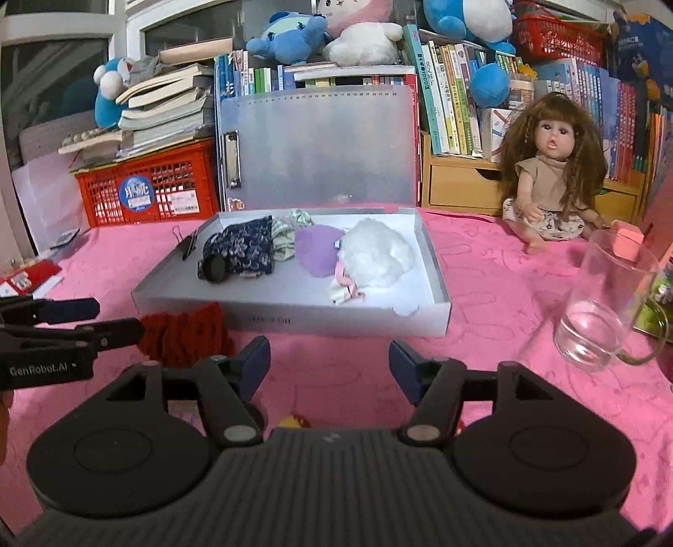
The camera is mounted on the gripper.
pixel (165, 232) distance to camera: 50.3 centimetres
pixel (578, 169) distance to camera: 34.5 centimetres
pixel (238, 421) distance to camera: 6.0 centimetres
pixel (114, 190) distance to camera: 54.3 centimetres
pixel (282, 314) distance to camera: 25.0 centimetres
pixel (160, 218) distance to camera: 56.0 centimetres
